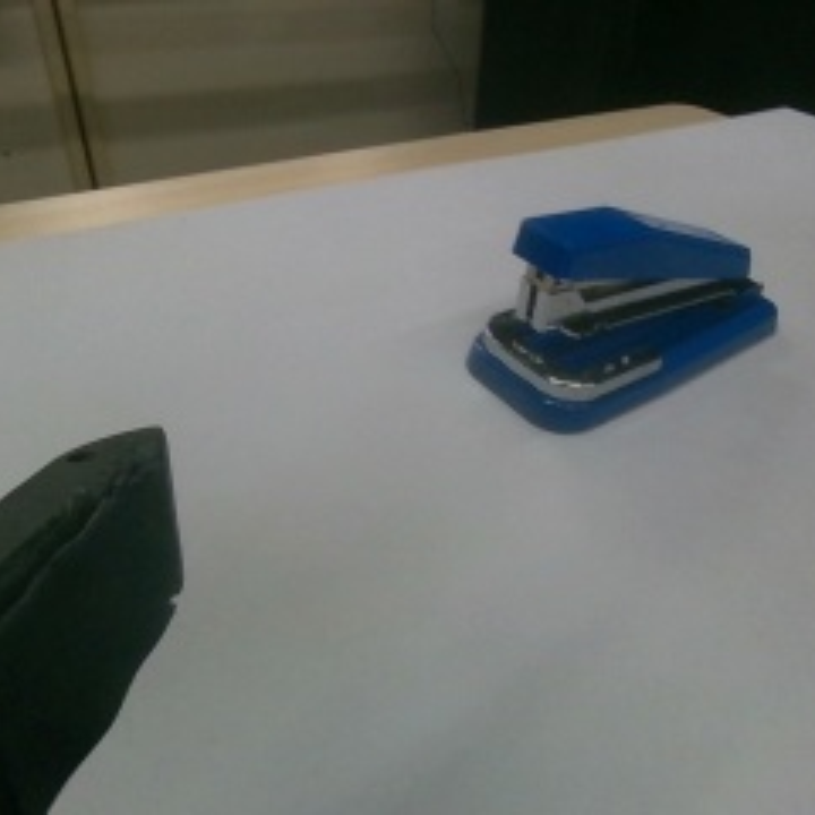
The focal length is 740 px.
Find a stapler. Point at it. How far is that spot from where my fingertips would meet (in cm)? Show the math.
Where the fingertips would meet: at (508, 456), depth ~ 11.4 cm
Stapler: at (626, 314), depth ~ 26.1 cm
Ahead = object depth - fingertip depth = 26.1 - 11.4 = 14.7 cm
Right of the fingertips ~ 5.4 cm
Down from the fingertips ~ -4.1 cm
Straight-line distance = sqrt(ahead**2 + right**2 + down**2) = sqrt(14.7**2 + 5.4**2 + (-4.1)**2) = 16.2 cm
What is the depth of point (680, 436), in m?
0.251
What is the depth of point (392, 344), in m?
0.282
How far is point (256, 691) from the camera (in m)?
0.167
